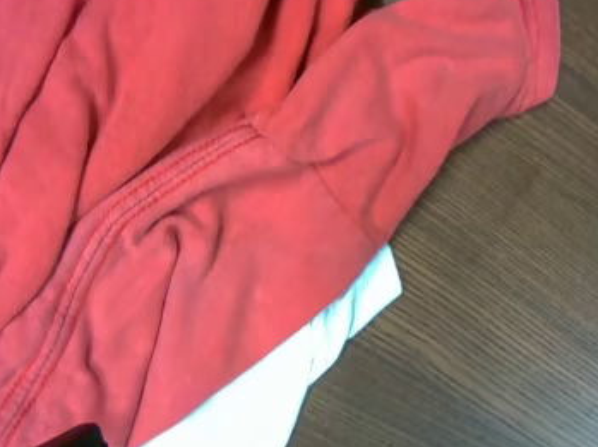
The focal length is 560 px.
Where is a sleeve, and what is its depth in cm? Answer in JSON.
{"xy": [441, 65], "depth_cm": 20.4}
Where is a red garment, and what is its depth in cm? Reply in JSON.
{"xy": [120, 197], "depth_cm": 18.1}
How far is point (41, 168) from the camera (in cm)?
17.2
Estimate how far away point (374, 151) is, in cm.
19.9
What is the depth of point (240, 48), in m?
0.18
